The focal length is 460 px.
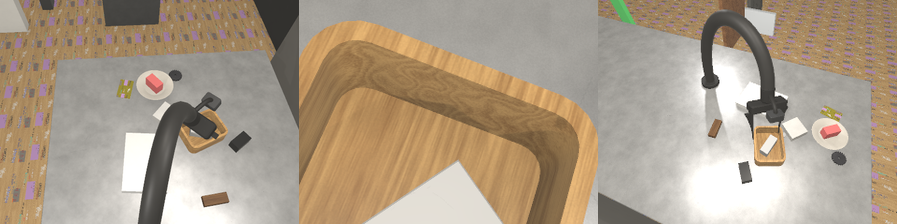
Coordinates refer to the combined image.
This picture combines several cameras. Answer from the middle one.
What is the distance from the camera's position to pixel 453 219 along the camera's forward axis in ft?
0.54

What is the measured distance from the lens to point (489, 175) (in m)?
0.20

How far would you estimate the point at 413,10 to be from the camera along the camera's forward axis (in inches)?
9.07

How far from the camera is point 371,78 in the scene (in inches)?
7.83

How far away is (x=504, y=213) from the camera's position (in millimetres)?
199

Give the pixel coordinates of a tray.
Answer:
(350,167)

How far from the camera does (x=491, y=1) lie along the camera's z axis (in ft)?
0.78
